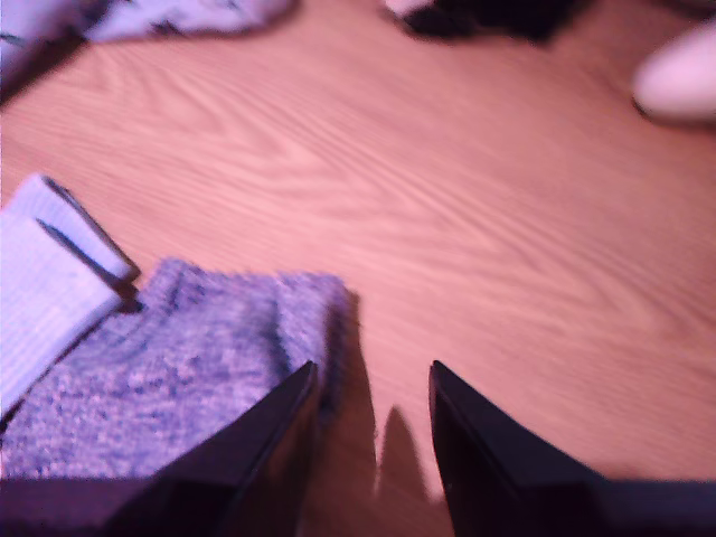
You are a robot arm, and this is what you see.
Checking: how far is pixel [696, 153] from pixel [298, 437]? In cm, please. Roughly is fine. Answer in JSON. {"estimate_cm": 27}
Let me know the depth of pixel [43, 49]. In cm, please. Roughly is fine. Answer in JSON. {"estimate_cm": 29}
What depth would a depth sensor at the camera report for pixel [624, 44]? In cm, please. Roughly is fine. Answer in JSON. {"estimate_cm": 31}
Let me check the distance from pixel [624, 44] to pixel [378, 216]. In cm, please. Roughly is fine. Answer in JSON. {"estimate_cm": 20}
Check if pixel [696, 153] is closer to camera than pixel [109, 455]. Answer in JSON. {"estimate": false}
